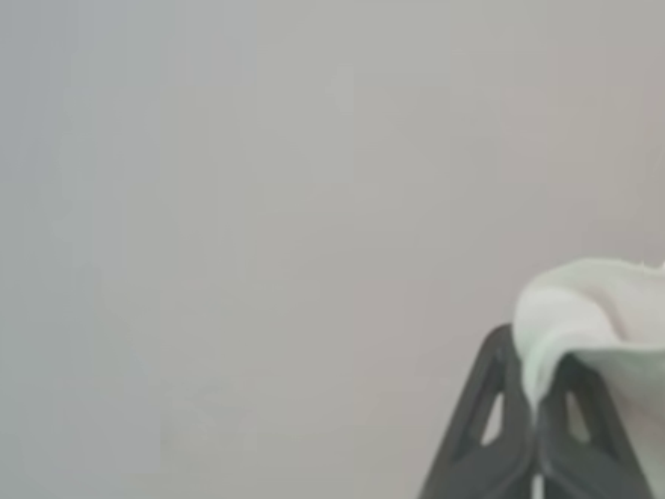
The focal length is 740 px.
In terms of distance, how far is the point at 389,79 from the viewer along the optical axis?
0.43 m

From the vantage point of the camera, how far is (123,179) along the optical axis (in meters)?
0.43

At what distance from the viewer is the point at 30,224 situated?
43.8 cm

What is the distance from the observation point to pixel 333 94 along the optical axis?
1.408 ft

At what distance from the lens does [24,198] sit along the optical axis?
1.425 ft

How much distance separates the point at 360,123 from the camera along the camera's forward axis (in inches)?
17.07

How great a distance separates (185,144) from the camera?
0.43 meters

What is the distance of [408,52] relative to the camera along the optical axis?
426 mm
